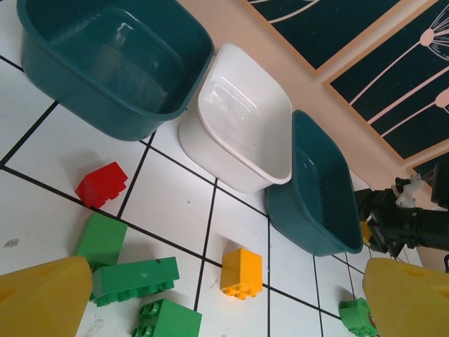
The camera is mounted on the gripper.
If a scanner moves across this frame left to right, which of the red brick at (102, 184) or the orange brick at (242, 272) gets scanned earlier? the red brick
Suppose a coordinate system puts the orange brick at (242, 272) at a lower x than the red brick at (102, 184). Toward which image side, left or right, does x increase? left
Looking from the bottom of the picture upward, is the orange brick at (242, 272) seen later than the red brick at (102, 184)? no
If a loop walks image rows from top to bottom, which of the orange brick at (242, 272) or the red brick at (102, 184) does it hit last? the orange brick
